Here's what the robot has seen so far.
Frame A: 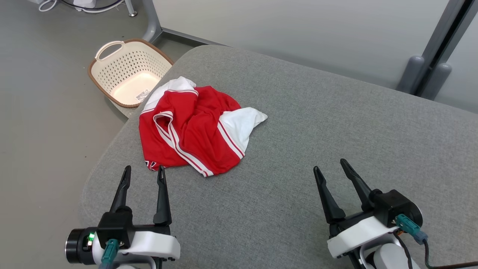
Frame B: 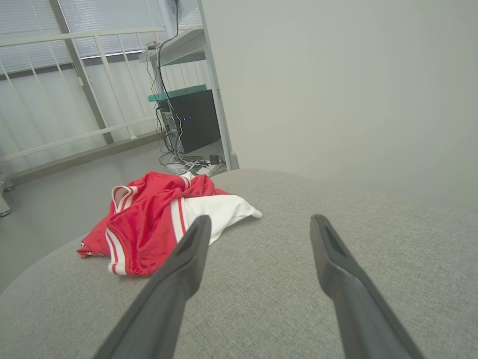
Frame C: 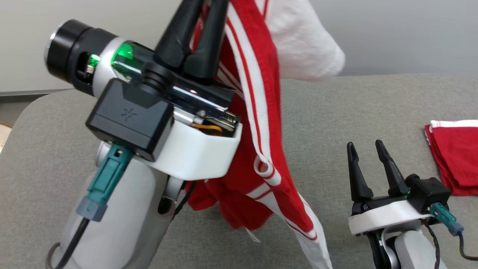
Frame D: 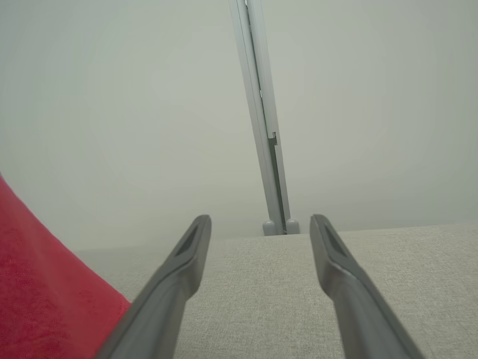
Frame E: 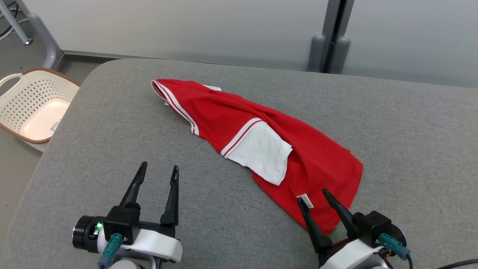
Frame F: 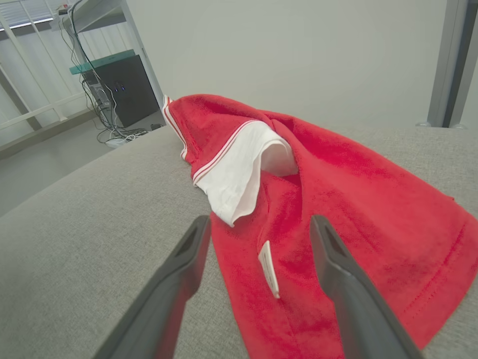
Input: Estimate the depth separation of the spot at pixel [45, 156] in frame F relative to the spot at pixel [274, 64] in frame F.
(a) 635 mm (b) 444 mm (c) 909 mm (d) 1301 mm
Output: d
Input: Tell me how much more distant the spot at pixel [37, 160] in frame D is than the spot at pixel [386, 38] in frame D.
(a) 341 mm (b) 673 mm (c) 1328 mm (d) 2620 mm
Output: a
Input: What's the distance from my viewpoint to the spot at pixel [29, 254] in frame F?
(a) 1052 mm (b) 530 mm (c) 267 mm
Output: c
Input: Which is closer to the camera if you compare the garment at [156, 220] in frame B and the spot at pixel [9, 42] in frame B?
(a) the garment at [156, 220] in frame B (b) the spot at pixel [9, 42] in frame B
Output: a
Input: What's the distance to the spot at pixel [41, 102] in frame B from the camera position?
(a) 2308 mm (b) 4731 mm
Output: a
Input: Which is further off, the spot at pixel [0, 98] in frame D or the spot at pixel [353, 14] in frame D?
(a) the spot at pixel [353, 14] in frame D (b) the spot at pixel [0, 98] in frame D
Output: b
